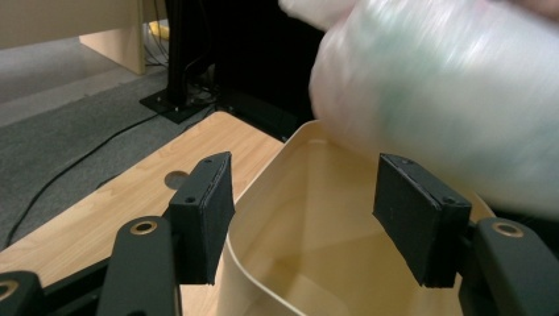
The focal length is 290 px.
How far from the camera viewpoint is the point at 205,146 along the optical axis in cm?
62.5

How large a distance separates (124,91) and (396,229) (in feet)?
6.456

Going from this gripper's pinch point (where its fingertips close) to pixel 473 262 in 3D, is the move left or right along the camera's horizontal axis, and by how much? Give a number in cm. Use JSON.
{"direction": "right", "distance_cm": 3.5}

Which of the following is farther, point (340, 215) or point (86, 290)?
point (340, 215)

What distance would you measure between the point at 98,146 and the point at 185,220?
1570 mm

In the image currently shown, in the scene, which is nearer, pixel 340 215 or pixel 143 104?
pixel 340 215

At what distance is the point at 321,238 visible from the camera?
342 mm

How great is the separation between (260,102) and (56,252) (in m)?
1.366

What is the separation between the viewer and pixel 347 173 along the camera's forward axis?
0.919 feet

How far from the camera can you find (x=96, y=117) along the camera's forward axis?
1520 mm

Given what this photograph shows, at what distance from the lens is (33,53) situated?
1.790 m

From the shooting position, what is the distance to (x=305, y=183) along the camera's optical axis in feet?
0.981

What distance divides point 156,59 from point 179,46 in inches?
25.05

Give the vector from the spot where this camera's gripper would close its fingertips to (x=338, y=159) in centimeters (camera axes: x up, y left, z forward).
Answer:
(0.6, -4.7, 16.3)

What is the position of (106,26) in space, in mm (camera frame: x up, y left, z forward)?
(744, 981, 1607)

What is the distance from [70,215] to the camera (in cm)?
43.9

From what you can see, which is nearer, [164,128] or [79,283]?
[79,283]

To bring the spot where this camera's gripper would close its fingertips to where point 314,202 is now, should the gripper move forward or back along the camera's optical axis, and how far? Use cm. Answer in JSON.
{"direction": "forward", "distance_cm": 20.0}

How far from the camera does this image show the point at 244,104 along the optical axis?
1.739 meters

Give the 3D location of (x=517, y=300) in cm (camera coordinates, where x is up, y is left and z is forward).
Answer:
(-2.3, -3.9, 4.7)

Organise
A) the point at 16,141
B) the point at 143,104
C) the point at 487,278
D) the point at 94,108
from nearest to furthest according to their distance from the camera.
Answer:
the point at 487,278 < the point at 16,141 < the point at 94,108 < the point at 143,104

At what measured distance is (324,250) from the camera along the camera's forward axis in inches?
13.82

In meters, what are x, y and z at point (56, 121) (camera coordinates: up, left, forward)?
(0.184, 1.125, 1.429)

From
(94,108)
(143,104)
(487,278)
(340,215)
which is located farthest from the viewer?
(143,104)

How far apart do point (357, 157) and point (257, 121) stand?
1509 millimetres

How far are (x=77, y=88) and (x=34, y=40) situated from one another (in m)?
0.338

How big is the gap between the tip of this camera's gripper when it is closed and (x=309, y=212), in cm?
22.1
